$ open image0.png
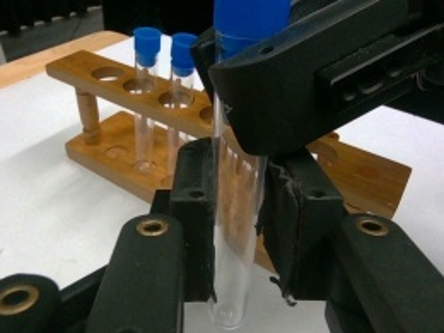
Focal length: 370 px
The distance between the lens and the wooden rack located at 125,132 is 316 mm.
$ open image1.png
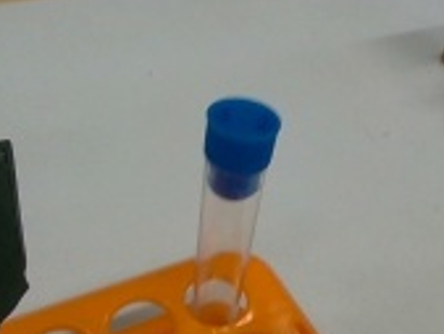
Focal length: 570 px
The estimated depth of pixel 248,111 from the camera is 128 mm.
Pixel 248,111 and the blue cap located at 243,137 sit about 10 mm from each other.
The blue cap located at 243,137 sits 121 mm from the camera.
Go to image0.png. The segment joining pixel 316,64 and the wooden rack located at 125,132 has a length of 261 mm.
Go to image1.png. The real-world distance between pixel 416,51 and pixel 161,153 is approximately 204 mm.
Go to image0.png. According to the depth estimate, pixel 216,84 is 76 mm from the camera.
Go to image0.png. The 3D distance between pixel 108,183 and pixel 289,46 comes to 244 mm.
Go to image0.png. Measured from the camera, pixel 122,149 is 300 mm away.
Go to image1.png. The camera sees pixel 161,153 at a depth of 281 mm.
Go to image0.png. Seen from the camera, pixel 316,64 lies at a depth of 76 mm.
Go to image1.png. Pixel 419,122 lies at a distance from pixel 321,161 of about 73 mm.
